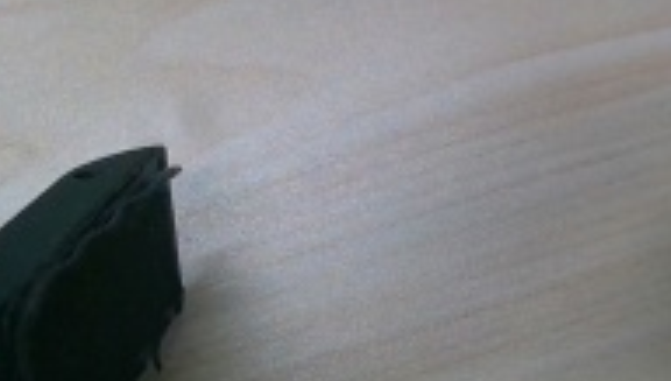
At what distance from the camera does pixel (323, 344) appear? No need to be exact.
Somewhere near 10 centimeters.

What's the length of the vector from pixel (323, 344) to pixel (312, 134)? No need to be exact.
Roughly 3 centimeters in a straight line.

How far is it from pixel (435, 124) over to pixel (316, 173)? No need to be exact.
approx 2 centimeters

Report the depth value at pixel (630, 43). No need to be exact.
12 centimeters, roughly.

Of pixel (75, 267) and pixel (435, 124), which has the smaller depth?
The nearer one is pixel (75, 267).

